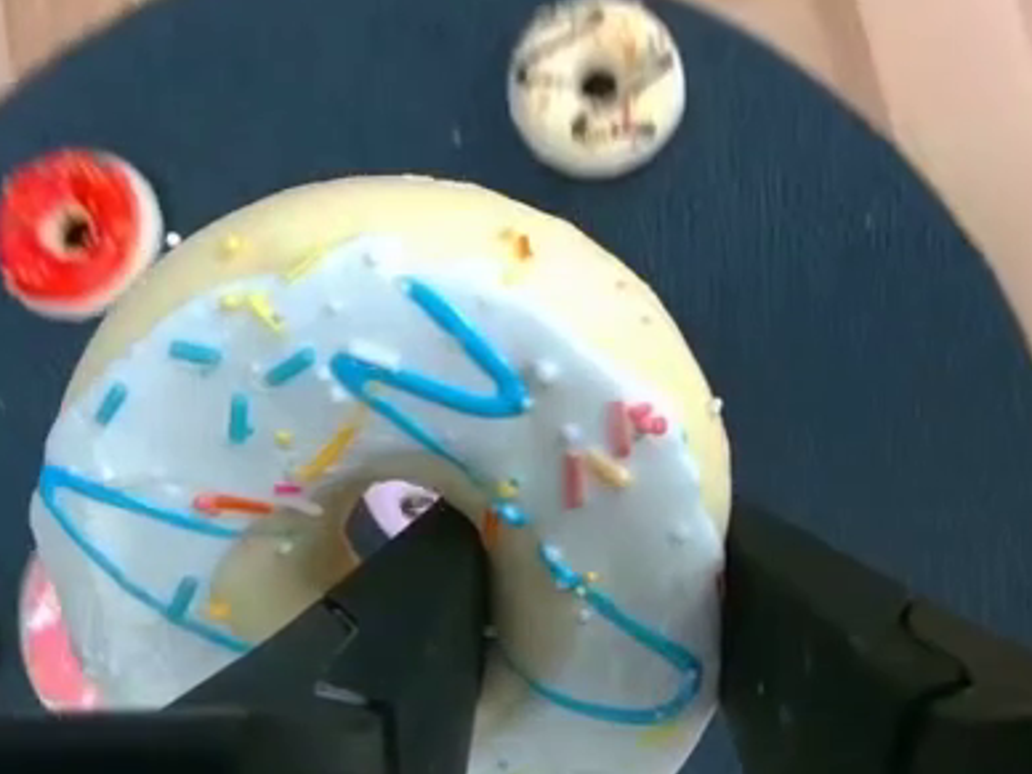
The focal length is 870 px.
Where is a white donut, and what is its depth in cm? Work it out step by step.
Position in the image: (597, 67)
Edge pixels: (509, 85), (684, 85)
Size in the image = 684 − 509 = 175 px
Real size ≈ 4.9 cm
Distance from the camera = focal length × real size / size in the image = 870 × 4.9 / 175 = 24.4 cm
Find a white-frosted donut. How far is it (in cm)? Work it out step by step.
Position in the image: (389, 333)
Edge pixels: (87, 350), (717, 637)
Size in the image = √((717 − 87)² + (637 − 350)²) = 692 px
Real size ≈ 7.1 cm
Distance from the camera = focal length × real size / size in the image = 870 × 7.1 / 692 = 8.9 cm
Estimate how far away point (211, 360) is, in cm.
8.4
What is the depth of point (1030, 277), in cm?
24.1
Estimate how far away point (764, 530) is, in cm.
9.1
